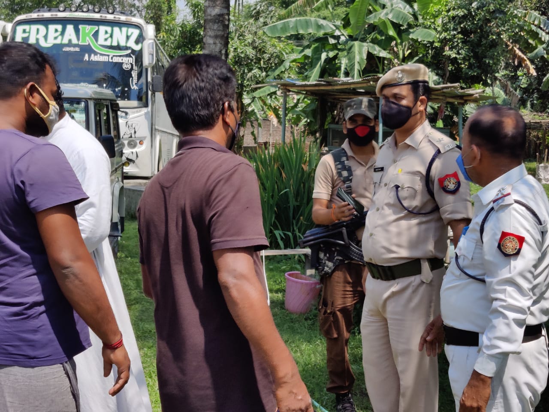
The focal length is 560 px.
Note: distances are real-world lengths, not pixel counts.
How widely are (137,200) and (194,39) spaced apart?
30.0 ft

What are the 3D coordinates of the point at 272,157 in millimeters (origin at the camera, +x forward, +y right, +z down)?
(7344, -20, -636)

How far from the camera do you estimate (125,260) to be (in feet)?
24.2

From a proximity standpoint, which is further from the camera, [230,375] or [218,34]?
[218,34]

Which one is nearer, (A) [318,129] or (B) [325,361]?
(B) [325,361]

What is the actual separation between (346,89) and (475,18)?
20.0 ft

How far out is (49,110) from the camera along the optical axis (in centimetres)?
206

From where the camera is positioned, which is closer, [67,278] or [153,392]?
[67,278]

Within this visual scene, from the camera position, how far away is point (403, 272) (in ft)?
9.12

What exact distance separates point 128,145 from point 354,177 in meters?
7.79

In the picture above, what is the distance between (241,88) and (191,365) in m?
13.8

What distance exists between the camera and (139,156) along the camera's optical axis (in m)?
10.6

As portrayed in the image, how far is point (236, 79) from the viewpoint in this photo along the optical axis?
1.96 metres

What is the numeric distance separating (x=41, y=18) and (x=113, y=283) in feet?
27.7

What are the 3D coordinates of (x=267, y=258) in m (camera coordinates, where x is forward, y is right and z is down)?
(7.25, -0.09, 0.68)

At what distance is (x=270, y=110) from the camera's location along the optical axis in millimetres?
16891

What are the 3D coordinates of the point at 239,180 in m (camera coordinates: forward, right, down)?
(1.72, -0.11, -0.08)

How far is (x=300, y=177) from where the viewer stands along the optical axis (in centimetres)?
710

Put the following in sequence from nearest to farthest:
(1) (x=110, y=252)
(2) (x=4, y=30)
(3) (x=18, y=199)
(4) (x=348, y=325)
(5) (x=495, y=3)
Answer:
(3) (x=18, y=199) → (1) (x=110, y=252) → (4) (x=348, y=325) → (2) (x=4, y=30) → (5) (x=495, y=3)

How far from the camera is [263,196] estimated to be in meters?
7.08

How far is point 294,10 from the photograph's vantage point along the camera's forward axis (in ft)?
62.4

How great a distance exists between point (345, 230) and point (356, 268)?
0.26 metres

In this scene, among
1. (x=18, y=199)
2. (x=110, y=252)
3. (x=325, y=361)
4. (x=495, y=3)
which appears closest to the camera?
(x=18, y=199)
